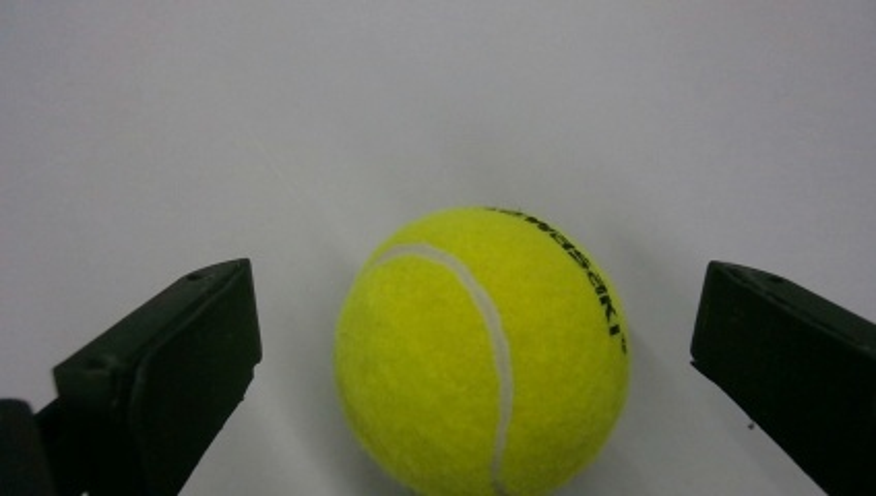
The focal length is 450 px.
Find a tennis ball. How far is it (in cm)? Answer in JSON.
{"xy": [482, 358], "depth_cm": 7.4}
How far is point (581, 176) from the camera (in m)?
0.16
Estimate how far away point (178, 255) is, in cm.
15.2
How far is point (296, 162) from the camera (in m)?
0.16
